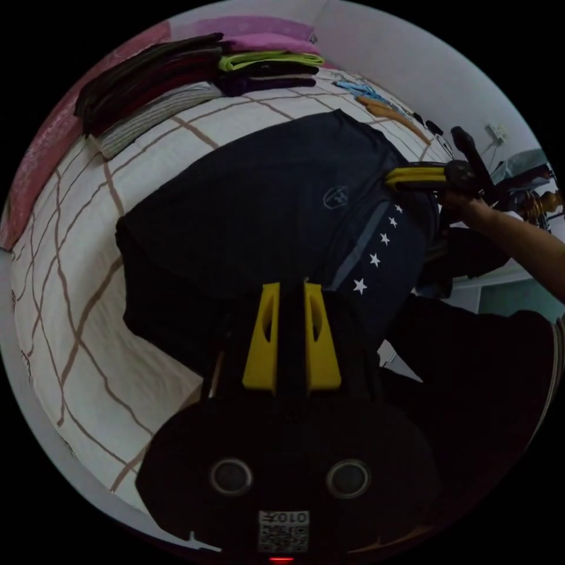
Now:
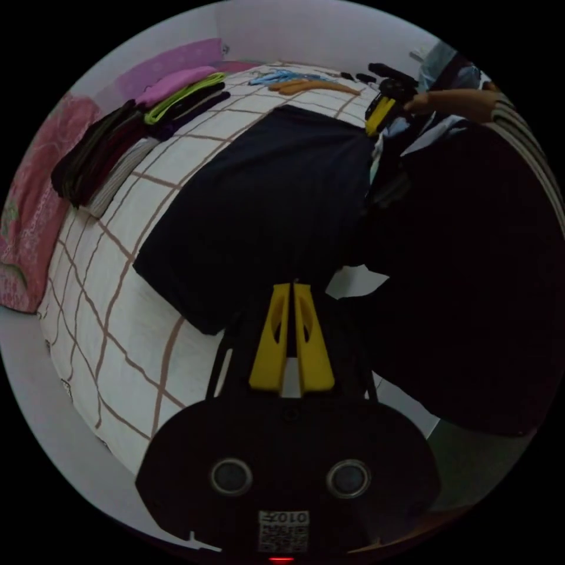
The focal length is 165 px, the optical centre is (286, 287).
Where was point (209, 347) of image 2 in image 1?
hidden
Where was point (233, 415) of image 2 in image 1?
on the gripper
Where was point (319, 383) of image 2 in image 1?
on the gripper
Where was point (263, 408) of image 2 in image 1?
on the gripper
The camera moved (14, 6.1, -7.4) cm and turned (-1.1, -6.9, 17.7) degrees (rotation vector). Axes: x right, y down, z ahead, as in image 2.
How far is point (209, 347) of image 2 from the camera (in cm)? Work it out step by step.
In image 1: hidden, so can't triangulate
Estimated depth ≈ 23.2 cm
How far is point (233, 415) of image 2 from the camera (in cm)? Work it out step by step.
In image 1: it moves with the camera, so can't triangulate
Estimated depth ≈ 4.6 cm
